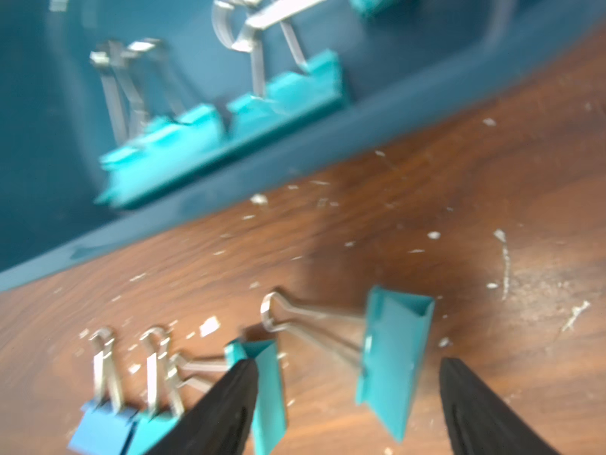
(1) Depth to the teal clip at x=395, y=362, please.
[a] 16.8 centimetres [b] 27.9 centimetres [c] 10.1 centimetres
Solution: c
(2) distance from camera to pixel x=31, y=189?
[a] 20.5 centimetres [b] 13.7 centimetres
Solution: b
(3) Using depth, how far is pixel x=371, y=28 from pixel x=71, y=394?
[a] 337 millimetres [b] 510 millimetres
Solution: a
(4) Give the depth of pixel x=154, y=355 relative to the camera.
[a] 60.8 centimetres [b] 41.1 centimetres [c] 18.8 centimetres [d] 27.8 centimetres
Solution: c
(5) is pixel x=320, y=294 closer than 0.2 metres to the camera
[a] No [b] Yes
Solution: b
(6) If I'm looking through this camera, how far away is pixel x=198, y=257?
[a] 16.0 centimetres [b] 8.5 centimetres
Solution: a
